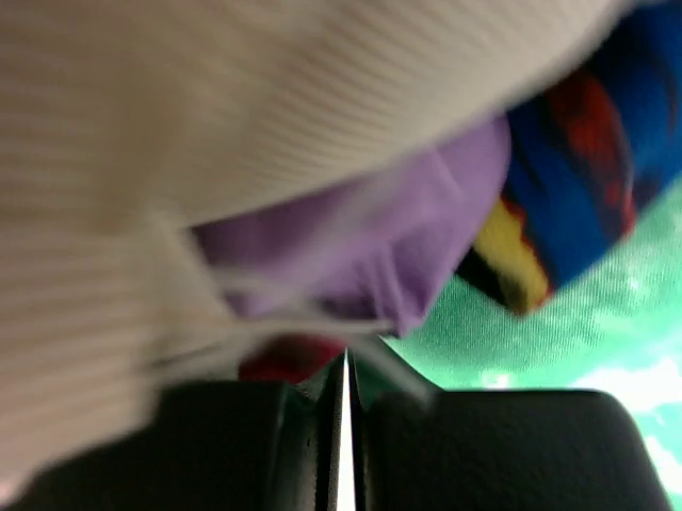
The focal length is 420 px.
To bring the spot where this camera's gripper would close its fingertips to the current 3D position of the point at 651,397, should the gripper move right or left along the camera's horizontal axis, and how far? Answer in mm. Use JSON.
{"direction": "right", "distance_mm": 172}

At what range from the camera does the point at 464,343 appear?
215 mm

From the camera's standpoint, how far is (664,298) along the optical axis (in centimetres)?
21.0

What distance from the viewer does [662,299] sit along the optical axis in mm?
210

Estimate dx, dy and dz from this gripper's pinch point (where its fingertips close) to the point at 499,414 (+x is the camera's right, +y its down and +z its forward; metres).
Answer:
(0.013, -0.006, -0.117)

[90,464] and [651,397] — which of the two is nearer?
[90,464]

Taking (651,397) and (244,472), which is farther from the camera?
(651,397)

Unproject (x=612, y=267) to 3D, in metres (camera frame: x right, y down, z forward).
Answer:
(0.130, 0.005, 0.202)

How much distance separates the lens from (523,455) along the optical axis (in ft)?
0.099

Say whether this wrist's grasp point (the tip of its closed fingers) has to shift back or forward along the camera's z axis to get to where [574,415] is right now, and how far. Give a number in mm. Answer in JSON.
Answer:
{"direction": "back", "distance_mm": 117}

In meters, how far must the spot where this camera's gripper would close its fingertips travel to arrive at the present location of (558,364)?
0.141

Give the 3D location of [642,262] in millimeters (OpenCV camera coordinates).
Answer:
(144, 2, 202)

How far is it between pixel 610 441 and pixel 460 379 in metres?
0.204

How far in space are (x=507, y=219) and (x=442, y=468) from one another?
14.8 cm

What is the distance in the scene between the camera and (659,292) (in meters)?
0.209

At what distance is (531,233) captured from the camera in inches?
6.49

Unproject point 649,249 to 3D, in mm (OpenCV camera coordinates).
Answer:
(146, -4, 199)

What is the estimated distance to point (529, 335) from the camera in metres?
0.214

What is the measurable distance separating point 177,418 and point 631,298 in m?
0.237

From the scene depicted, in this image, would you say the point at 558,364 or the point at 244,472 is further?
the point at 558,364

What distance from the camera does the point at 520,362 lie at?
0.220m

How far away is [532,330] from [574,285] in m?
0.030

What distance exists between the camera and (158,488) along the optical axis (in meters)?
0.029
